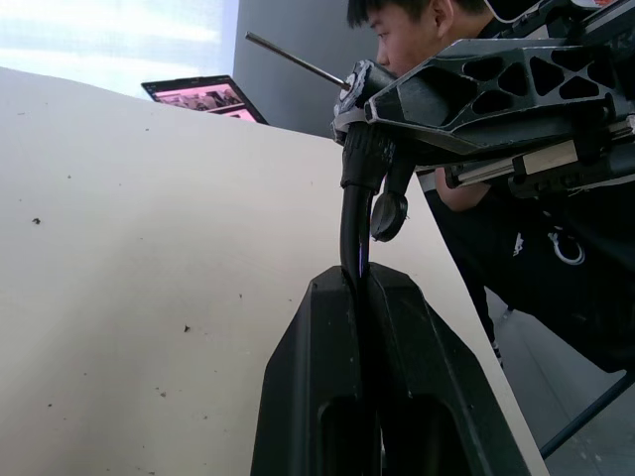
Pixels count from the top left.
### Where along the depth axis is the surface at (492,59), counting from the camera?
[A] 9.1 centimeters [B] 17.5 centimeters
A

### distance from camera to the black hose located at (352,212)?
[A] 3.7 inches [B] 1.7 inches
A

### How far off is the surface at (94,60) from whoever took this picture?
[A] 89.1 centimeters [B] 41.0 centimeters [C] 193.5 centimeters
A

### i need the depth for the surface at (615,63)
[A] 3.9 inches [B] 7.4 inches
A

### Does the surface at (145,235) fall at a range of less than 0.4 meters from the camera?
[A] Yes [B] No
A

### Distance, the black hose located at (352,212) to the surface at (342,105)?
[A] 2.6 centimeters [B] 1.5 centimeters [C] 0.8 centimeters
A

